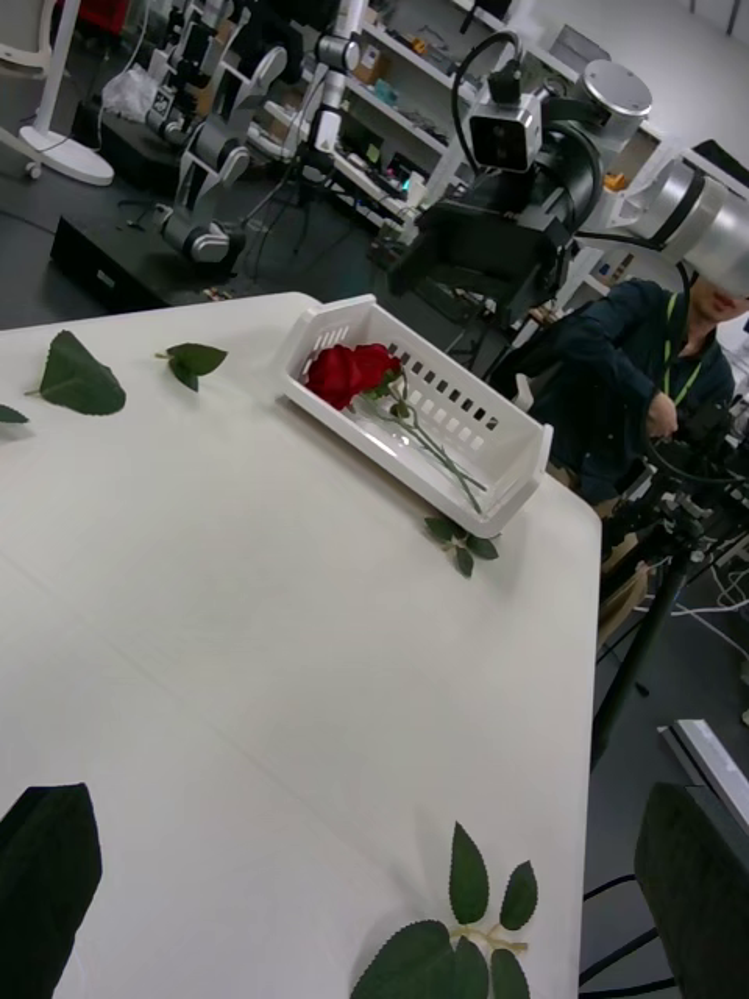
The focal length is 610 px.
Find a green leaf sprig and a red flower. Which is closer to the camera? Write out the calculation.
Green leaf sprig: pixel (417, 959), depth ≈ 36.0 cm
Red flower: pixel (336, 376), depth ≈ 83.0 cm
Comparison: 36.0 < 83.0
Answer: green leaf sprig
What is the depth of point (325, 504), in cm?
69.1
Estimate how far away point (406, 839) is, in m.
0.428
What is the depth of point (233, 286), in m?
2.688
